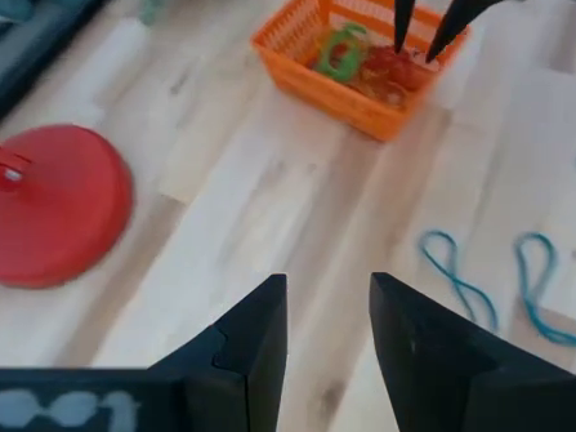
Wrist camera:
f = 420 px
how much further back is the point at (175, 165) compared to the point at (65, 252)
Measure in centimeters. Answer: by 5.5 cm
Tell me whether the point at (134, 200) is closer to the camera than the point at (88, 341). Answer: nope
The point at (36, 101) vs the point at (570, 102): how much deeper into the scene is the first in centimeters? Answer: Approximately 5.9 cm.
What is the depth value of the point at (326, 173) in centimeters? Answer: Its depth is about 35.8 cm.
Say how far the point at (88, 341) is from the point at (175, 165). Measure in centimeters. Answer: Looks like 16.0 cm.
